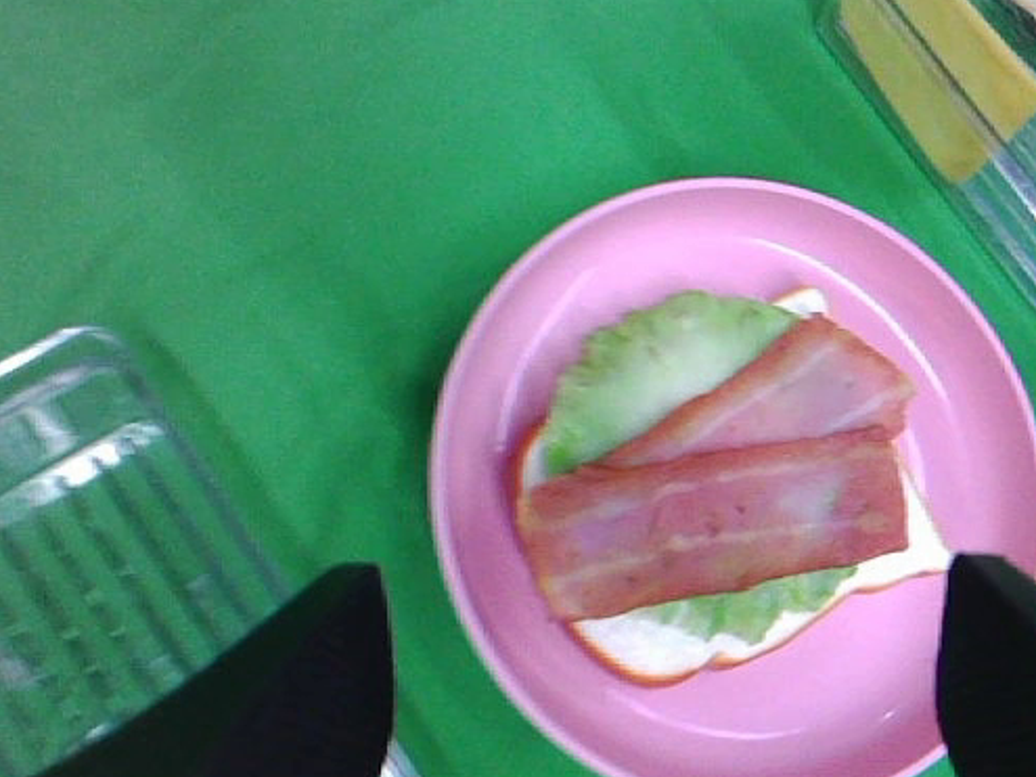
the strip near x=729, y=520 major axis length: 12.5cm
width of the strip near x=729, y=520: 4.3cm
the round pink plate near x=806, y=729 / the strip near x=729, y=520 distance: 7.8cm
